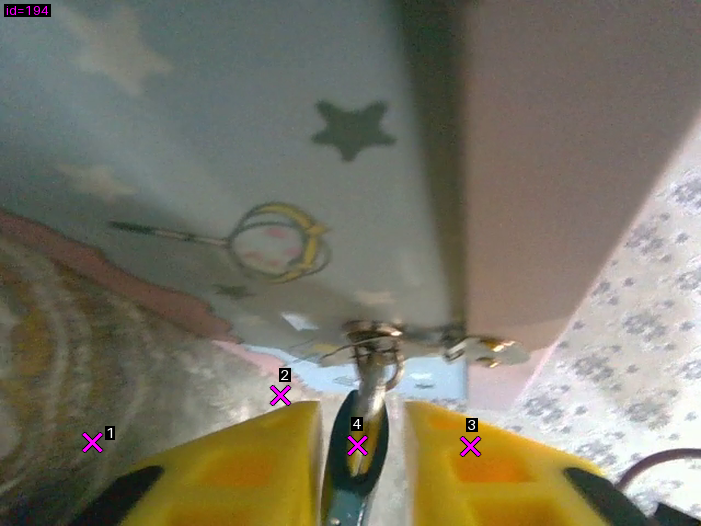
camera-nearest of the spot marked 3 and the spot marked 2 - The spot marked 3
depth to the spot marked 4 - 0.085 m
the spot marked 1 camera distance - 0.071 m
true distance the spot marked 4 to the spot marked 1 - 0.047 m
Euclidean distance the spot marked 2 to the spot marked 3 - 0.085 m
